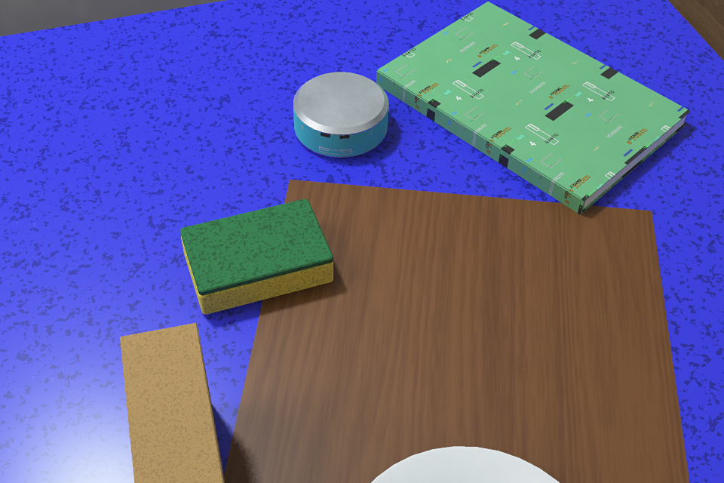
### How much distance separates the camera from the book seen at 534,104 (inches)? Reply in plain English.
That's 34.2 inches.

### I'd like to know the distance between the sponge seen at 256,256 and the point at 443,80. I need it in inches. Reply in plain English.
Around 11.0 inches.

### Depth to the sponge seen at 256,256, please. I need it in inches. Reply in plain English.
28.5 inches, roughly.

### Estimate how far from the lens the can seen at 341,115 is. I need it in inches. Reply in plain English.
32.6 inches.

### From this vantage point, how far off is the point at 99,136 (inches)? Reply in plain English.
It's 33.7 inches away.

